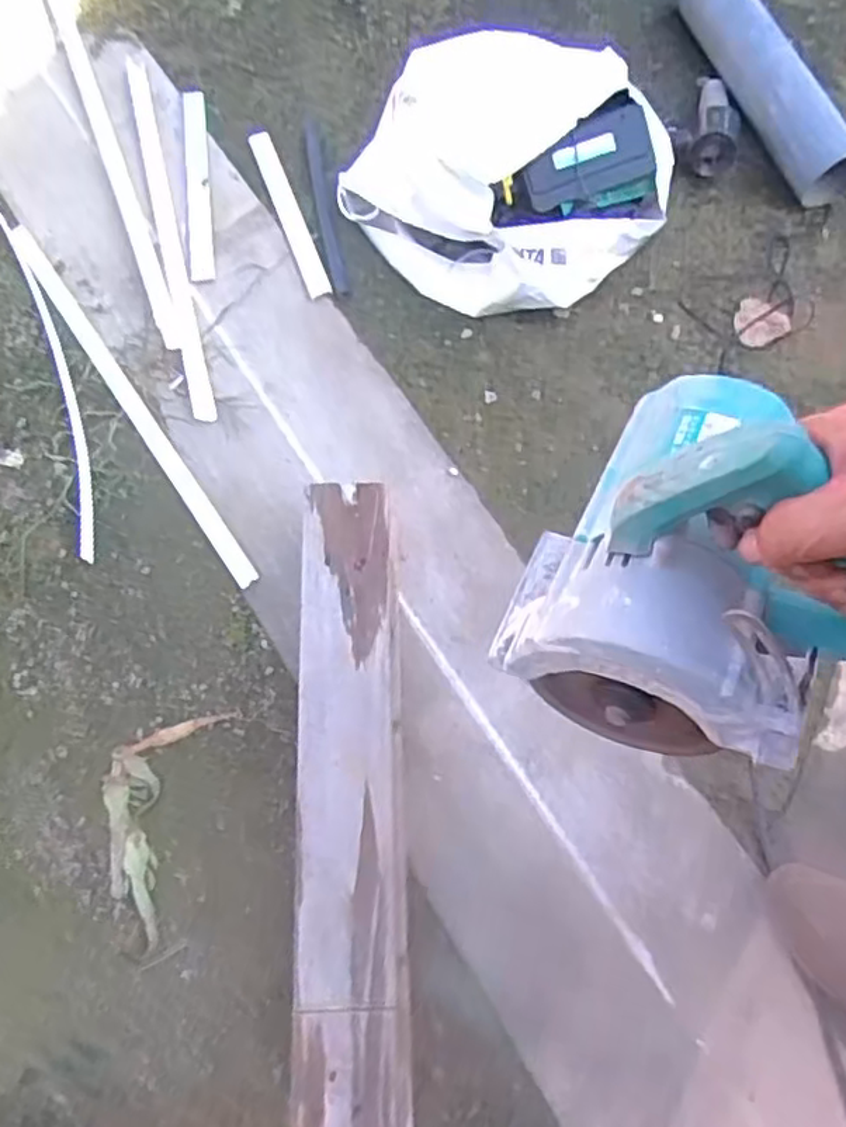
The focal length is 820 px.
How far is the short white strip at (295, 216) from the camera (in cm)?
110.8
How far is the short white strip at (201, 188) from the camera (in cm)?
112.7
